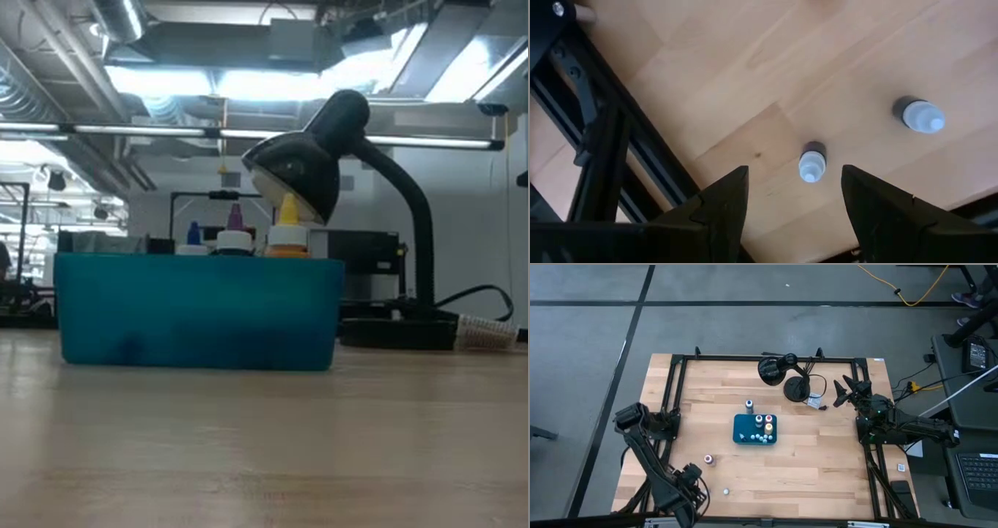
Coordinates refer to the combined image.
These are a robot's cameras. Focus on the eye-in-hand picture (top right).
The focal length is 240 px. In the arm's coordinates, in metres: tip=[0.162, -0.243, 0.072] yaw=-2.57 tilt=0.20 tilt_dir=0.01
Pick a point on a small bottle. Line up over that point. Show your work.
Small bottle: pixel (812, 162)
Spot straight below the gripper: (797, 132)
Error right in the picture ≈ 0.012 m
Error up in the picture ≈ -0.013 m
Picture right, in the arm's axes = (cos(yaw), sin(yaw)) = (cos(-2.57), sin(-2.57)) = (-0.841, -0.541)
Picture up, in the arm's axes = (-sin(yaw), cos(yaw)) = (0.541, -0.841)
Move = error right · picture right + error up · picture up = 0.012 · (-0.841, -0.541) + (-0.013) · (0.541, -0.841) = (-0.017, 0.004) m
New position = tip + move = (0.162, -0.243) + (-0.017, 0.004) = (0.145, -0.239) m
Distance to move = √((-0.017)² + 0.004²) = 0.017 m
Lined up before moving (within 0.02 m)? 0.017 < 0.02, so yes
